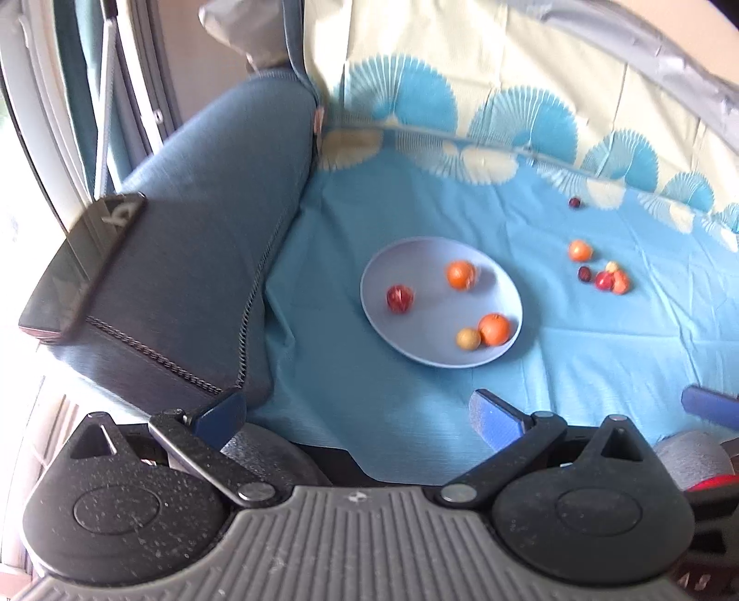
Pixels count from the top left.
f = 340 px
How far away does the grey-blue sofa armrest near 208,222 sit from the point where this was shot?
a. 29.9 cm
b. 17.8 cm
a
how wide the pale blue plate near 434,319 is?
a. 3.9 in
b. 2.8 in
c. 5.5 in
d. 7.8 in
d
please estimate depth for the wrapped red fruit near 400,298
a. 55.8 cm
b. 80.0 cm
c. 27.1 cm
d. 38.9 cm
d
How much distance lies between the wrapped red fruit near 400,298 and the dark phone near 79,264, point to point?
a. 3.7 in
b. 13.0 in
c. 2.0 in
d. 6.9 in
b
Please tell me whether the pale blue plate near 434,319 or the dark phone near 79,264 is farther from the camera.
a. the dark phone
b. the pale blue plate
b
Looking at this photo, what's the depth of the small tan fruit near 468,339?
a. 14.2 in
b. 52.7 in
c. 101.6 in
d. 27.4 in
a
